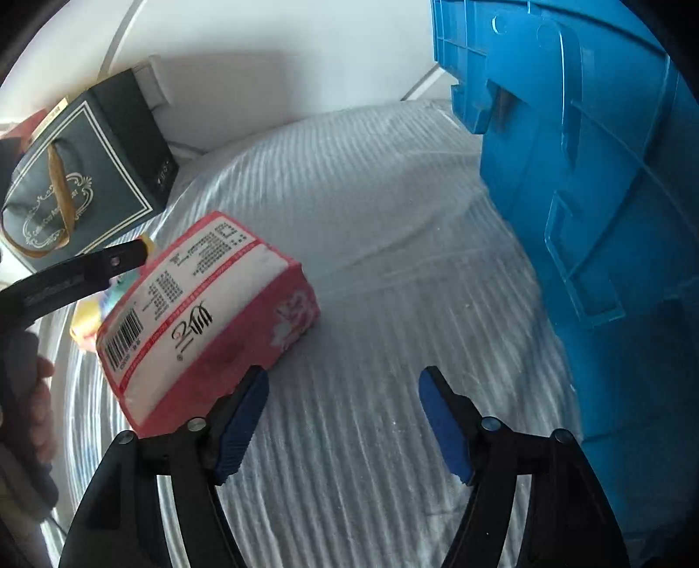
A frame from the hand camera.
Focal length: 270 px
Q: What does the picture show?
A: A gripper's two jaws reach over a silvery ribbed surface with a red and white package, a dark gift bag and a large blue bin around it, while a hand holds a black device at the left.
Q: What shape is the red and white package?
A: It is a rectangular block with slightly rounded edges.
Q: Say which is more distant from the camera: the barcode located at column 124, row 340 or the spot at column 202, row 179.
A: spot at column 202, row 179
Q: If I'm looking through this camera, how far away is the spot at column 410, row 195? Use centimetres. Digits only.
A: 20.1
Q: Would you say the spot at column 461, row 281 is behind the spot at column 188, row 247, depth-wise, from the camera's view? Answer yes or no.
A: Yes.
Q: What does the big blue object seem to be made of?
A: It seems to be made of hard plastic.
